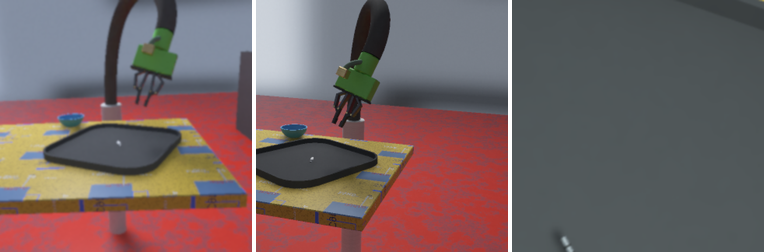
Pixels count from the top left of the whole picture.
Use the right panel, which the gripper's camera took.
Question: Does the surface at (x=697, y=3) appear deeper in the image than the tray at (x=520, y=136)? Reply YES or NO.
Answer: YES

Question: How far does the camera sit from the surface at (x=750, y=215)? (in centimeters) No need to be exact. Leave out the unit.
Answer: 29

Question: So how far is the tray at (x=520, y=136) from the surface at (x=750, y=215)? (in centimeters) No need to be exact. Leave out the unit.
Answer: 12

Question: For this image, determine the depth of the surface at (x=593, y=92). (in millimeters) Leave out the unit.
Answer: 277

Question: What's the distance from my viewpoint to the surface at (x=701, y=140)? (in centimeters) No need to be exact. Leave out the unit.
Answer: 29

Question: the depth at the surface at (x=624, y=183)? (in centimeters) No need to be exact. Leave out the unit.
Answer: 27

